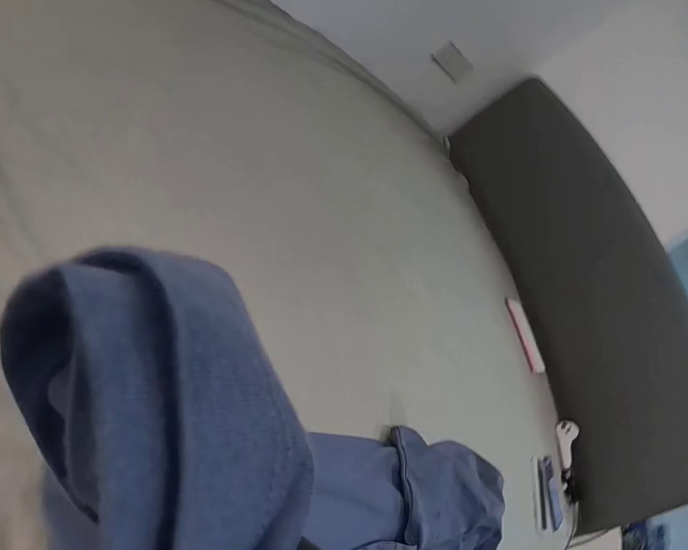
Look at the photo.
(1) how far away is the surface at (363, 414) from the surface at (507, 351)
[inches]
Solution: That's roughly 24.3in.
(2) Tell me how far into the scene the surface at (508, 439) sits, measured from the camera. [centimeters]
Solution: About 66.6cm from the camera.
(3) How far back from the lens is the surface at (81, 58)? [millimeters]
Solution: Somewhere near 331mm.
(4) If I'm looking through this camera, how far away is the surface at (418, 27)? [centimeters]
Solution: The surface at (418, 27) sits about 123.6cm away.
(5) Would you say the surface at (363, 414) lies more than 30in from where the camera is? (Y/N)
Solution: N.
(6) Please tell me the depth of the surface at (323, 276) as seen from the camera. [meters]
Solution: Roughly 0.433m from the viewpoint.
